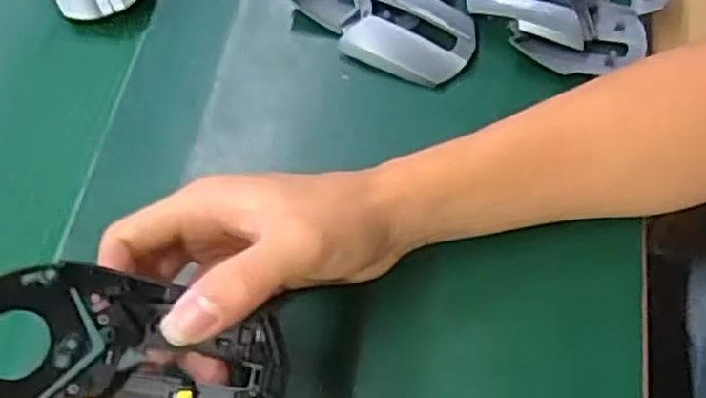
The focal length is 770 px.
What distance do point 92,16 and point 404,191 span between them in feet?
0.809

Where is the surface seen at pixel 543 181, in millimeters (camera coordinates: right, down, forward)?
(93, -8, 361)

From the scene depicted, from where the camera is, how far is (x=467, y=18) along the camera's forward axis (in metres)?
0.457

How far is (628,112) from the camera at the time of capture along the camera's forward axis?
0.357m

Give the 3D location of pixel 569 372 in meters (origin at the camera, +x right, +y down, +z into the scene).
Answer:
(0.107, 0.085, 0.363)

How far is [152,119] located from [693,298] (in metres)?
0.374

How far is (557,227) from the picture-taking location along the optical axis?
385mm

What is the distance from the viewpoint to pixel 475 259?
0.378m

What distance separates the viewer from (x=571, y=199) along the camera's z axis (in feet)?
1.219

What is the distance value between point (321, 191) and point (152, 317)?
0.085 metres

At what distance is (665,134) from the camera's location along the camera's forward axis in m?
0.353

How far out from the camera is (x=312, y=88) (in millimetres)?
454

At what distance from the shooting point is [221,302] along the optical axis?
0.954 ft

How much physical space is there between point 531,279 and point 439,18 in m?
0.174

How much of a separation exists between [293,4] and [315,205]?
19.7 centimetres

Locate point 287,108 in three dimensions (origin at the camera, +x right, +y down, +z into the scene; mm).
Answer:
(-35, -52, 450)

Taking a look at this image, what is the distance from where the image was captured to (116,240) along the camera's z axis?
0.332 m

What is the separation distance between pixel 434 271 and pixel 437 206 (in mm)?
39
